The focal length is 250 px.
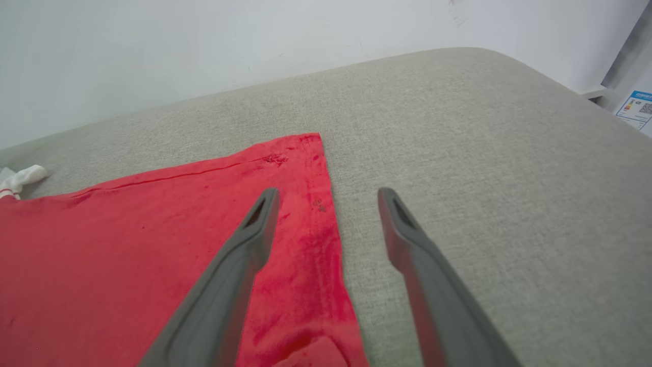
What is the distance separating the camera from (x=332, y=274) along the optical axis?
0.14 metres

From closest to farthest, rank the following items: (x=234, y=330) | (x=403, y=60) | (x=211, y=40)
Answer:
(x=234, y=330) < (x=403, y=60) < (x=211, y=40)

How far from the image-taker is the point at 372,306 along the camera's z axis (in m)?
0.13

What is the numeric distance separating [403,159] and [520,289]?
110 mm

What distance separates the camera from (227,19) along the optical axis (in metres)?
0.44

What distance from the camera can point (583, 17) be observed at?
53.2cm

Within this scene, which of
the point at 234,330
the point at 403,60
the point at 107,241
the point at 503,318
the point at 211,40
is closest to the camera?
the point at 234,330

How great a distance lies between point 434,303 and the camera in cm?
6.6

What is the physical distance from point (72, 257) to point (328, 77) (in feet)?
1.04

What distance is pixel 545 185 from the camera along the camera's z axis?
168mm

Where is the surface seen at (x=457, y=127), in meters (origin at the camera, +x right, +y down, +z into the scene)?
(0.114, -0.049, 0.217)

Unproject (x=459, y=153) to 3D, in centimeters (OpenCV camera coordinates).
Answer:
(10.4, -2.3, 19.5)

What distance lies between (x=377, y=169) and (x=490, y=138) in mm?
100

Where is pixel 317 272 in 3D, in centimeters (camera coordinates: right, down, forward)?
(-0.5, 5.1, 14.4)

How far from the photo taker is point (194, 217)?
0.18 meters

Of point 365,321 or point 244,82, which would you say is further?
point 244,82

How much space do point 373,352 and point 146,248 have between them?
15.9 cm

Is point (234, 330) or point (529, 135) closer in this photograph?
point (234, 330)

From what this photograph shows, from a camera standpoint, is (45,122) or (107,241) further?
(45,122)

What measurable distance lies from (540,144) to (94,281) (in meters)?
0.34

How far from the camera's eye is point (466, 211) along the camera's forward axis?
6.37 inches

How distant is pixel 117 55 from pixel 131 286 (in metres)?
0.50

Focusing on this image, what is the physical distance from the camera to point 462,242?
0.15m
